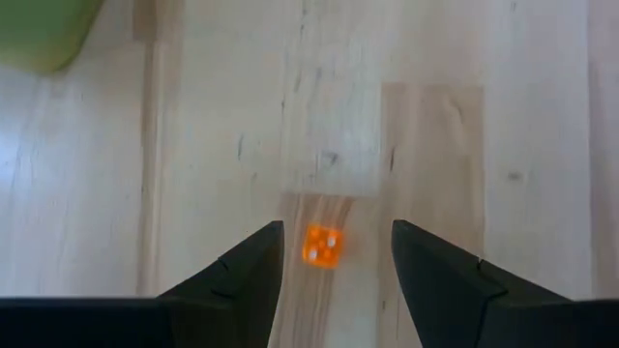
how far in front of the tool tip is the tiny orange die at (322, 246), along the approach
1.0 cm

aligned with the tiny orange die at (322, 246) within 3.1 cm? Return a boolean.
true

